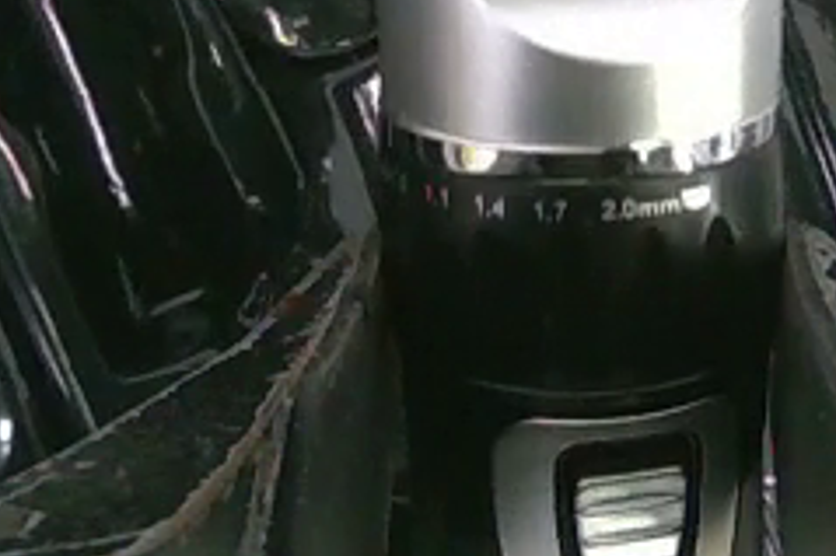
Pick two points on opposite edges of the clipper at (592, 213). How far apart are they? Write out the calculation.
Physical size ≈ 3.9 cm
Edges: (381, 209), (783, 217)
Size in the image = sqrt((783 - 381)^2 + (217 - 209)^2) = 402 px
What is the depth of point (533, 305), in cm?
12.6
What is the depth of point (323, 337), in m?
0.111
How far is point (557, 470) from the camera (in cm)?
13.0
